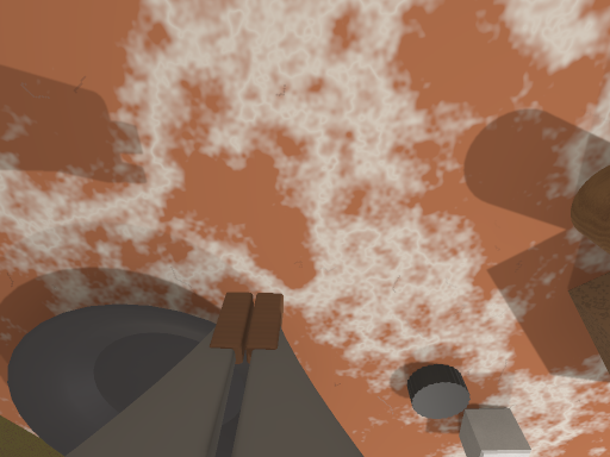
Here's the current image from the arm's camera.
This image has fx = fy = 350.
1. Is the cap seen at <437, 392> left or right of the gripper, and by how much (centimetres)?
Right: 8.9 cm
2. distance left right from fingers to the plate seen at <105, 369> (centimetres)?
Left: 10.4 cm
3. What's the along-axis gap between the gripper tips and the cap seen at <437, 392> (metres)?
0.045 m
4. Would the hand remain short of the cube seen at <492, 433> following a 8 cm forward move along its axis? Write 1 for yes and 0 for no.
0
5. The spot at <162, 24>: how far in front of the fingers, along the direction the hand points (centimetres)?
6.4 cm
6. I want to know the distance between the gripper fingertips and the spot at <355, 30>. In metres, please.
0.100 m
